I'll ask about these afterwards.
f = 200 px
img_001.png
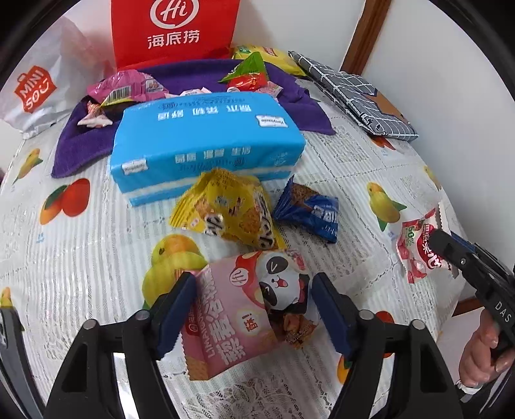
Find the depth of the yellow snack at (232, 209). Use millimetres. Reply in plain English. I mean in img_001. From the lens, the yellow snack at (232, 209) is about 119 mm away.
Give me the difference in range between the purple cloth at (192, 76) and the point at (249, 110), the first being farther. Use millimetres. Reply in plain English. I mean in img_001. From the camera, the purple cloth at (192, 76) is more distant than the point at (249, 110) by 132 mm.
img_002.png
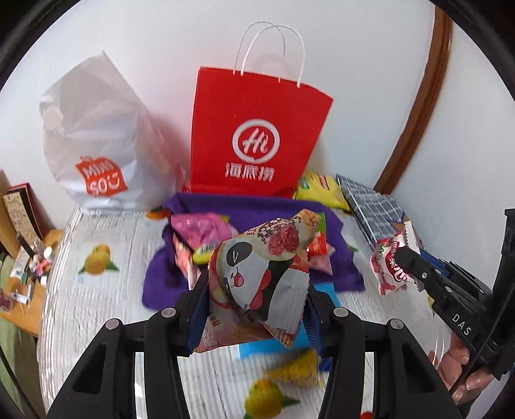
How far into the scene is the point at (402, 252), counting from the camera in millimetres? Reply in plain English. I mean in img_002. Relative to the camera, the point at (402, 252) sits at a depth of 141 mm.
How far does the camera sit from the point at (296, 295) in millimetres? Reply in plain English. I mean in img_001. From the look of it, the point at (296, 295) is 104 mm from the camera.
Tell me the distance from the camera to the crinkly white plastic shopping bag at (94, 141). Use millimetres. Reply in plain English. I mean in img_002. The distance from the camera to the crinkly white plastic shopping bag at (94, 141) comes out to 194 mm.
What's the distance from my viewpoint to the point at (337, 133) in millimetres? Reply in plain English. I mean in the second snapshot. The point at (337, 133) appears at a camera distance of 482 mm.
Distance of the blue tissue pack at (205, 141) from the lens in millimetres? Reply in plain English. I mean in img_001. From where the picture was taken, the blue tissue pack at (205, 141) is about 126 mm away.
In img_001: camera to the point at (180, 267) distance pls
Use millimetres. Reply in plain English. The range from the camera to the point at (180, 267) is 137 mm.
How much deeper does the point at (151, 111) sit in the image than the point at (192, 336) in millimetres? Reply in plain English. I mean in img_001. Along the optical axis, the point at (151, 111) is offset behind the point at (192, 336) by 39 mm.
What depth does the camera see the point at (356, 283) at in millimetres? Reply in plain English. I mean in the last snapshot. The camera is separated from the point at (356, 283) by 329 mm.
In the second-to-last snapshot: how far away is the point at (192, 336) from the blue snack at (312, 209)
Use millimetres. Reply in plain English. The straight-line distance between the blue snack at (312, 209) and the point at (192, 336) is 131 mm.
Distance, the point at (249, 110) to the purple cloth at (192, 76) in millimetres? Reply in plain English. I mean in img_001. The vector from the point at (249, 110) to the purple cloth at (192, 76) has a length of 246 mm.
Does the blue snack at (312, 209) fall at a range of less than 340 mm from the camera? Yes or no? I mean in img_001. Yes
